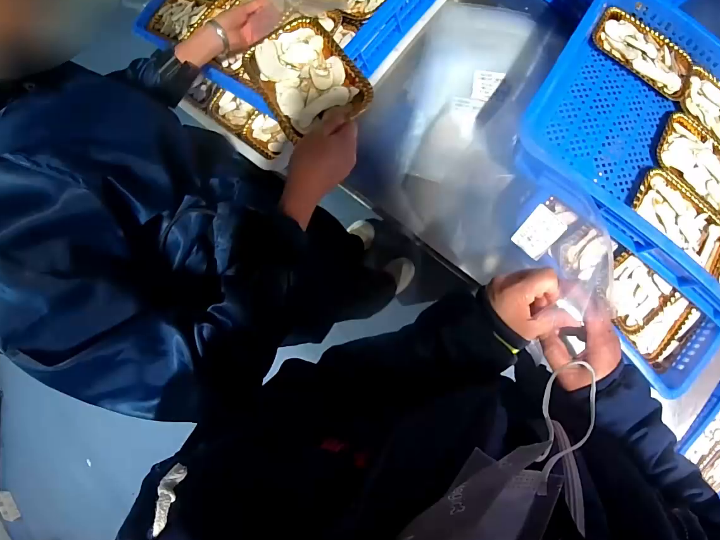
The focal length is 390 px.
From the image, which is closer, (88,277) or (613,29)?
(88,277)

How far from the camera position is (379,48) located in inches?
22.24

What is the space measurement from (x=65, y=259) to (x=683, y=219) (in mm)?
747

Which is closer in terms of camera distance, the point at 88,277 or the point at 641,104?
the point at 88,277

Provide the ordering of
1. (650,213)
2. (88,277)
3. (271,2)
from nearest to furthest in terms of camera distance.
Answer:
1. (88,277)
2. (650,213)
3. (271,2)

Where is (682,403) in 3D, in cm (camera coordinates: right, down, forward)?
(60.4, 26.8, 51.8)

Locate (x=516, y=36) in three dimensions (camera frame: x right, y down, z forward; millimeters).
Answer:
(295, -446, 606)

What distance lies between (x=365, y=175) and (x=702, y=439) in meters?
1.024

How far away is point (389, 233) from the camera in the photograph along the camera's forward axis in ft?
4.962

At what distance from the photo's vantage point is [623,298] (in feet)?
1.681

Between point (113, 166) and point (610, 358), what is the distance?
487mm

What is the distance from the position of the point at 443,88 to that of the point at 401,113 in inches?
3.60

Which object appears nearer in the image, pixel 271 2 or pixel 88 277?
pixel 88 277

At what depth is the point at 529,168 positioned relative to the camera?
1.651 feet

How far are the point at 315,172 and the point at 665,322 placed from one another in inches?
23.30

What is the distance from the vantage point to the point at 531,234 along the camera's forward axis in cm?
40.3

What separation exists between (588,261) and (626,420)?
303mm

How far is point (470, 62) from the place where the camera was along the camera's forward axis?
0.616 meters

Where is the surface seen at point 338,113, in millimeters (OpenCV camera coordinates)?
(-27, -188, 445)

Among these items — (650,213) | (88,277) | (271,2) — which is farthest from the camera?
(271,2)

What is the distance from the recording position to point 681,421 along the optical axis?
1.734ft

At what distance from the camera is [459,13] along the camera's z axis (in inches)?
26.01

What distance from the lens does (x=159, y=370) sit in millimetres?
304
